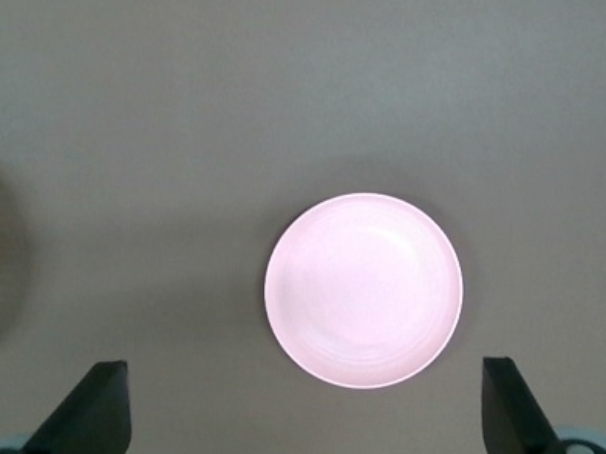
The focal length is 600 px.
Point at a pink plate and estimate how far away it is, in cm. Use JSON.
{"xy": [364, 274], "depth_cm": 60.9}
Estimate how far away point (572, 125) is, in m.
0.615
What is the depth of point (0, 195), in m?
0.610
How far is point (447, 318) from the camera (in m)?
0.601
